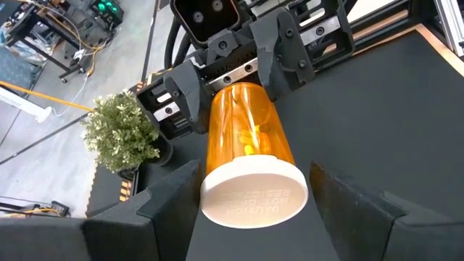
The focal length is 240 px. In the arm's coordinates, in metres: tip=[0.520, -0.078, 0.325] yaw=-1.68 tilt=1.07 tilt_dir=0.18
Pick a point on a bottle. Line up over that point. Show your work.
Bottle: pixel (249, 156)
Spot straight below the gripper: (255, 174)
Error right in the image ≈ 0.007 m, after correcting for the viewing angle (in raw pixels, the point is left of the landing spot)
Error up in the image ≈ -0.004 m
Image right, in the arm's axes = (cos(yaw), sin(yaw)) = (cos(-1.68), sin(-1.68)) = (-0.109, -0.994)
Image up, in the arm's axes = (-sin(yaw), cos(yaw)) = (0.994, -0.109)
Move = error right × image right + error up × image up = 0.007 × (-0.109, -0.994) + (-0.004) × (0.994, -0.109) = (-0.005, -0.007) m
Target = tip + move = (0.520, -0.078) + (-0.005, -0.007) = (0.515, -0.085) m
Distance to move = √((-0.005)² + (-0.007)²) = 0.009 m
Lined up before moving (within 0.02 m)? 0.009 < 0.02, so yes
